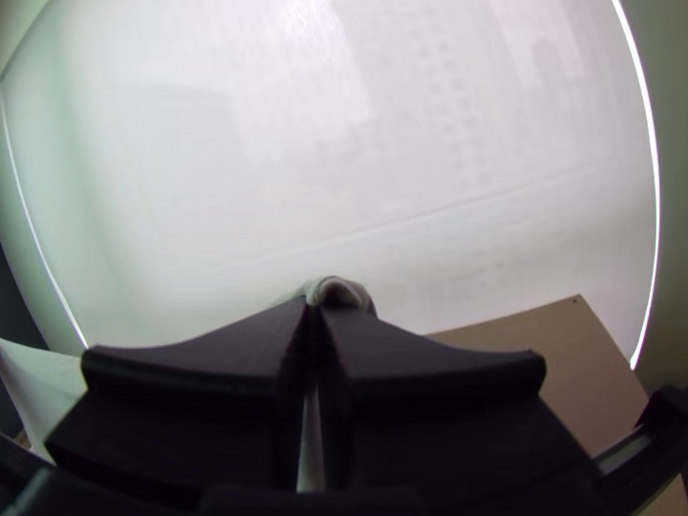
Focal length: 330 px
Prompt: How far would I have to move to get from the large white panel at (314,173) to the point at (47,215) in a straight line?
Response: As the crow flies, the large white panel at (314,173) to the point at (47,215) is 97.0 cm.

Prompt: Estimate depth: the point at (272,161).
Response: From the lens, the point at (272,161) is about 58.3 cm away.

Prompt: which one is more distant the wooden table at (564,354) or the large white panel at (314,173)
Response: In this photo, of the wooden table at (564,354) and the large white panel at (314,173), the more distant one is the large white panel.

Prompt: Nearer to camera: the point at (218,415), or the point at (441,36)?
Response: Out of the point at (218,415) and the point at (441,36), closest to the camera is the point at (218,415).

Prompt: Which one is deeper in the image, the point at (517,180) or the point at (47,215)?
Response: Seen from the camera, of the point at (47,215) and the point at (517,180) the further one is the point at (47,215).

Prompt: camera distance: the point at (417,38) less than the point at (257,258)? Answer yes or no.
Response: Yes

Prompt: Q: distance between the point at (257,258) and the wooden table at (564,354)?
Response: Going straight from the point at (257,258) to the wooden table at (564,354) covers 60.7 cm.

